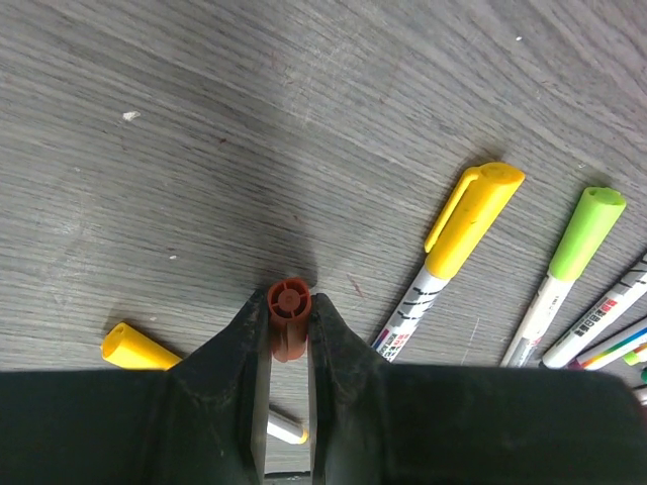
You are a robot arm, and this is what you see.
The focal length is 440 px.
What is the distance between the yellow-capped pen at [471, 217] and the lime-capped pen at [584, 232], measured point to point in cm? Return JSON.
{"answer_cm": 5.2}
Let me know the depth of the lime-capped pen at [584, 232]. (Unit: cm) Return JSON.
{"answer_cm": 15.5}
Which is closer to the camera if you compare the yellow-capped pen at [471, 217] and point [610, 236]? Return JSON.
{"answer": "yellow-capped pen at [471, 217]"}
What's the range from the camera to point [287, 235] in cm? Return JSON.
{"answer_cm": 12.9}
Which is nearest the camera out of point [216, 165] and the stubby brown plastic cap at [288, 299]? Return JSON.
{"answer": "point [216, 165]"}
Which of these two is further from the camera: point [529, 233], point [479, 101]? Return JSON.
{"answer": "point [529, 233]"}
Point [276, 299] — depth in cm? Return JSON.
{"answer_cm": 13.6}
